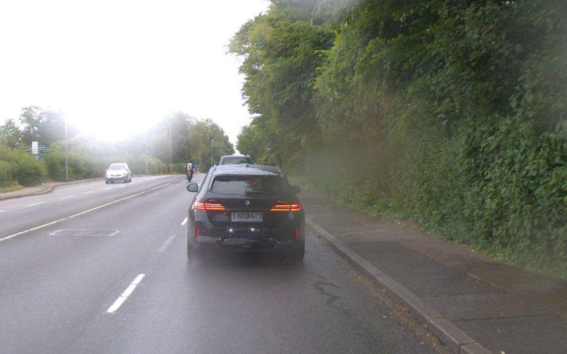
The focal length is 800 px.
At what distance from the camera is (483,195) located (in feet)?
40.7

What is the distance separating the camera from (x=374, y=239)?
52.1 ft

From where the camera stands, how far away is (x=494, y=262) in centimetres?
1157

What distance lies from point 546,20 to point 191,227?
221 inches

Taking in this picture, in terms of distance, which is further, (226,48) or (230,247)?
(226,48)

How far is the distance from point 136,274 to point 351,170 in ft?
43.7

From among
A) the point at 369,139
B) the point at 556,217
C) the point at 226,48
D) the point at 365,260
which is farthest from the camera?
the point at 226,48

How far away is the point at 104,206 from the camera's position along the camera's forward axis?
27.7m

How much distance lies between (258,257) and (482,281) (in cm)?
331

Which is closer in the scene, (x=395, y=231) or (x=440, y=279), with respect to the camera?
(x=440, y=279)

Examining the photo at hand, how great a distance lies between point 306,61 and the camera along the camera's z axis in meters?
30.4

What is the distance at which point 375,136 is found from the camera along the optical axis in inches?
862

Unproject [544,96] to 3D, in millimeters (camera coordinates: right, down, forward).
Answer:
(3311, -973, 10252)

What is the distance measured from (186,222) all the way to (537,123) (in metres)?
4.99

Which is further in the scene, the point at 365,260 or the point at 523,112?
the point at 365,260

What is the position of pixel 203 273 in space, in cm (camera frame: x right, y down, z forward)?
(-117, 134, 1155)

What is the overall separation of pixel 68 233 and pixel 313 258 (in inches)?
287

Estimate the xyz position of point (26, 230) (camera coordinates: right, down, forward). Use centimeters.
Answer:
(-579, 115, 1766)

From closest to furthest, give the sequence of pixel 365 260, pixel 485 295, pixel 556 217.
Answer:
pixel 485 295 → pixel 556 217 → pixel 365 260

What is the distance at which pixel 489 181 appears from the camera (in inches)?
488

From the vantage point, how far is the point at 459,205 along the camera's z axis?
44.8ft

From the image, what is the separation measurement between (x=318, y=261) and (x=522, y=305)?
13.3ft

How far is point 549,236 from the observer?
1037 cm
